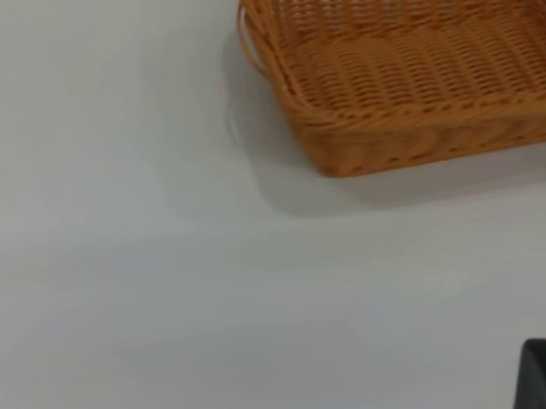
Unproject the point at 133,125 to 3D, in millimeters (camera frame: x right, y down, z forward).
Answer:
(-105, -60, 547)

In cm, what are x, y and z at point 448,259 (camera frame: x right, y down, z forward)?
(12.0, 3.8, 48.2)

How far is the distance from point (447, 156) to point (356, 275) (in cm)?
11.3

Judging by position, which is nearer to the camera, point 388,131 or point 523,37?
point 388,131

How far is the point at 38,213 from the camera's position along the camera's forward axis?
1.670 feet

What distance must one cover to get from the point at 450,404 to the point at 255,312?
0.448 ft

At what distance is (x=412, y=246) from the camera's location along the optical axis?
19.19 inches

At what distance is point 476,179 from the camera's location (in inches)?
20.18

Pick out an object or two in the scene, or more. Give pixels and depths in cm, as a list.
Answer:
- brown basket [436, 139]: 46.6 cm

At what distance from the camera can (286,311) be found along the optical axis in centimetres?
46.4

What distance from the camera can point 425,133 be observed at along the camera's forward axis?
0.450 metres

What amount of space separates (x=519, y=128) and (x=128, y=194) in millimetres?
276

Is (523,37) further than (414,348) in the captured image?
Yes

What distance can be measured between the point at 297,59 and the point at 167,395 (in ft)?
0.947

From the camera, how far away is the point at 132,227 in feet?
1.643

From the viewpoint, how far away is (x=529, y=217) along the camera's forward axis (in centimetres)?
49.6

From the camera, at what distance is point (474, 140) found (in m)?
0.483
